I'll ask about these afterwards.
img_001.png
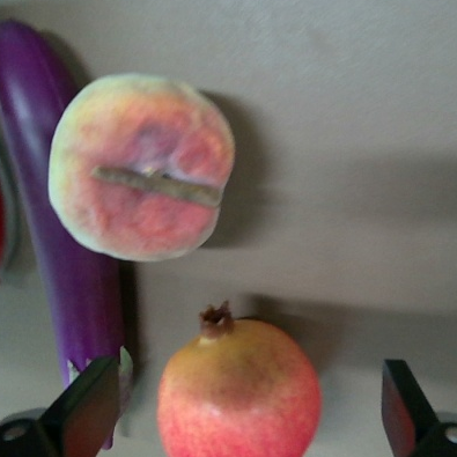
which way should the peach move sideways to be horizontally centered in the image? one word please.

right

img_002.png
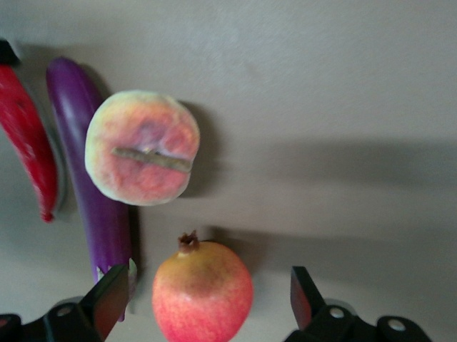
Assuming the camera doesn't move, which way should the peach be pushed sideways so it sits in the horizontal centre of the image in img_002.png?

right

